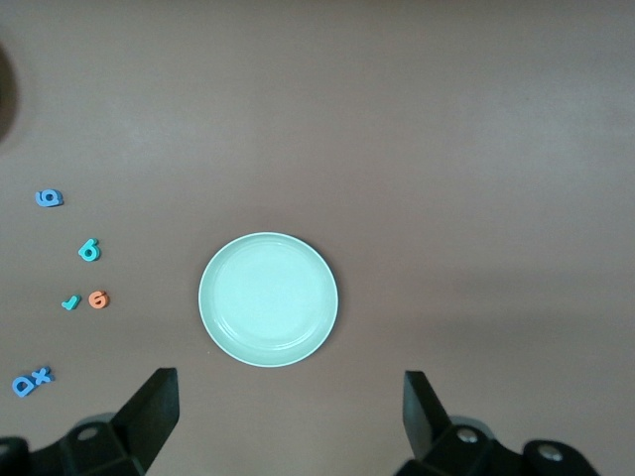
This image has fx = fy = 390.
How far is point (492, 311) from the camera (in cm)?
56.4
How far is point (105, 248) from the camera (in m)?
0.568
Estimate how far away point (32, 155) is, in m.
0.553
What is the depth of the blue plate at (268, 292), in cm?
55.8
